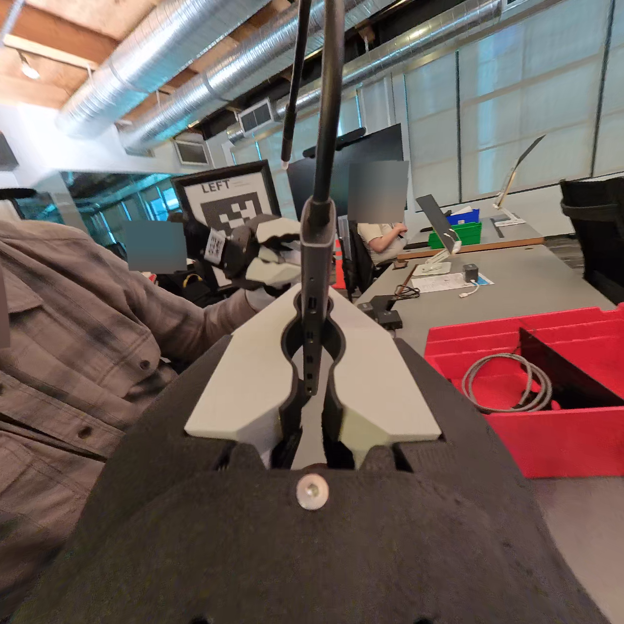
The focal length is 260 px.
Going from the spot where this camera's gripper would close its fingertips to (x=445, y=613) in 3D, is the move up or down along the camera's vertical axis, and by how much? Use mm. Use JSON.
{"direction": "down", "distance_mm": 58}

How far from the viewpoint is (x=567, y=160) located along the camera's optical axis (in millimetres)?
3572

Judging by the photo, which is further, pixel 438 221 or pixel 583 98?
pixel 583 98

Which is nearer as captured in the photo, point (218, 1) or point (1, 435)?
point (1, 435)

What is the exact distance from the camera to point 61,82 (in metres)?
3.47

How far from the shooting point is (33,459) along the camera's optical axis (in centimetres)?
27.0

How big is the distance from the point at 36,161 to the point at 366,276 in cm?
477.1

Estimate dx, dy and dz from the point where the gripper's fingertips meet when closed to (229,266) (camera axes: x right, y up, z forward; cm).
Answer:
(-11.0, 4.5, 19.9)

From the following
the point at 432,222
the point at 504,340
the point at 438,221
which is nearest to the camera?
the point at 504,340

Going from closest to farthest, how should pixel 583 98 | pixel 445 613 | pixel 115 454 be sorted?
pixel 445 613 → pixel 115 454 → pixel 583 98

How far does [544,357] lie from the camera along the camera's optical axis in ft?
1.25

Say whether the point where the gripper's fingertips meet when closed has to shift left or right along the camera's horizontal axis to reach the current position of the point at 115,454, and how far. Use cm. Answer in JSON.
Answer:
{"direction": "left", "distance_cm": 4.5}

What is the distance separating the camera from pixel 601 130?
131.48 inches

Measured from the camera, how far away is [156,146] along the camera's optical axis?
4.67m

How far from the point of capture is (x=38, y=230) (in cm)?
34.4

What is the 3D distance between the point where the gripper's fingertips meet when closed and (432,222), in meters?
1.24

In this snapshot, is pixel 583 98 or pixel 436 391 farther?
pixel 583 98

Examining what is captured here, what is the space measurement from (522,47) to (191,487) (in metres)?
5.52

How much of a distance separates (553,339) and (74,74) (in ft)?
18.03

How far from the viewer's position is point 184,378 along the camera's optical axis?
0.255 feet

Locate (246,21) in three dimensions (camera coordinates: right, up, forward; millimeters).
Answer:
(-760, 3365, 3037)

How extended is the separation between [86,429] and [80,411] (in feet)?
0.07

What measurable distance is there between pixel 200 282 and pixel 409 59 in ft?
13.57

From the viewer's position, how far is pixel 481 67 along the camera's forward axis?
3.61 meters

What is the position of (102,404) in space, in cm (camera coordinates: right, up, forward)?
(-26.2, -11.5, 32.7)

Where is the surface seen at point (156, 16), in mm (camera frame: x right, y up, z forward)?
(-1405, 2661, 2359)

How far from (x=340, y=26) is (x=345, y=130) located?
556.0cm
